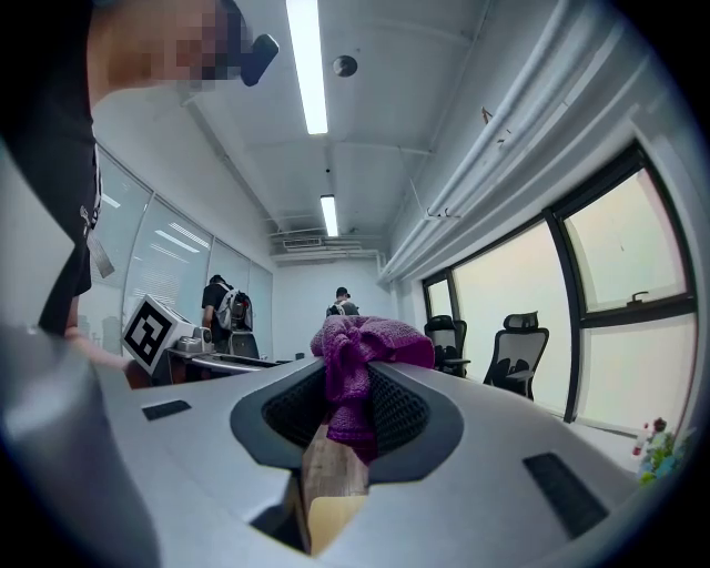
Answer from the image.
Give the depth of the point at <412, 271> relative to the camera. Answer in feet.
10.6 ft
Is the point at <466, 210> less than 3 ft out from the lens?
no
Let me know the depth of the point at <423, 243>. Answer in feet.
6.7 ft
The point at <394, 250> — depth, in feet?
12.5 ft
Estimate the distance between the camera and the point at <308, 215>. Answer in feet.
11.1 ft
